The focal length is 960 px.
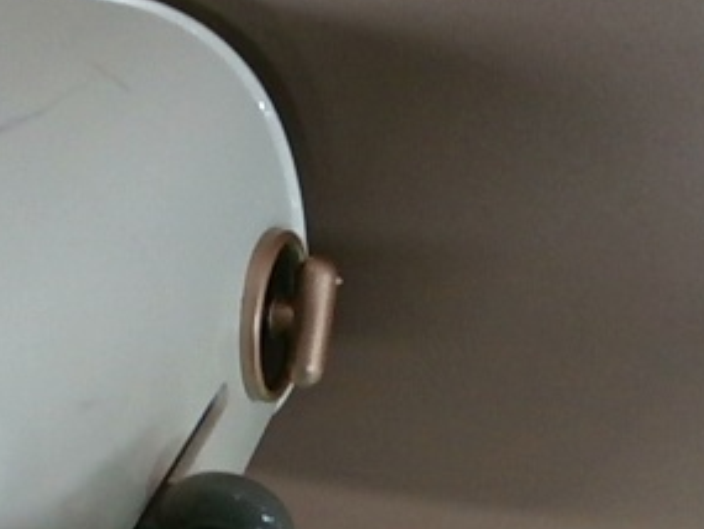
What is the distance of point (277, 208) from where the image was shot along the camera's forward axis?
0.718 feet

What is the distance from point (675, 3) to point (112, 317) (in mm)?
134

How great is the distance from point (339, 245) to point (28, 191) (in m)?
0.114

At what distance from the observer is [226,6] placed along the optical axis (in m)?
0.227

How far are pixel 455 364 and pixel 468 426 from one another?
22 millimetres

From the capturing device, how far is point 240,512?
0.497 ft

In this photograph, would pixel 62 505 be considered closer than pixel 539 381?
Yes

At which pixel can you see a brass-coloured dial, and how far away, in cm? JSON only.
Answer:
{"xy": [290, 330], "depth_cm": 21.6}

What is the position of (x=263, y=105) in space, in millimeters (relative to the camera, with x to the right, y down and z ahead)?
(-21, -37, 218)

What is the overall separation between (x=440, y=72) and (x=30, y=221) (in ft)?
0.363

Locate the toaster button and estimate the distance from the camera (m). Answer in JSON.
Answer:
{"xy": [233, 520], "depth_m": 0.152}

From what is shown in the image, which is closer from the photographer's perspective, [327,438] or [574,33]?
[574,33]

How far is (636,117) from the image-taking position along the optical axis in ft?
0.717

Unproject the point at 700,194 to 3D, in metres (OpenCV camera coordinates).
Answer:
(0.079, -0.016, 0.224)

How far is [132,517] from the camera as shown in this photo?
0.516ft

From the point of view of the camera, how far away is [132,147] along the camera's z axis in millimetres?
175

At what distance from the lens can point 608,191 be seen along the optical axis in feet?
0.752

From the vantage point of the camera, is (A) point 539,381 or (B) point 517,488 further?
(B) point 517,488

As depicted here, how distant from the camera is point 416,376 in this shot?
0.889 ft
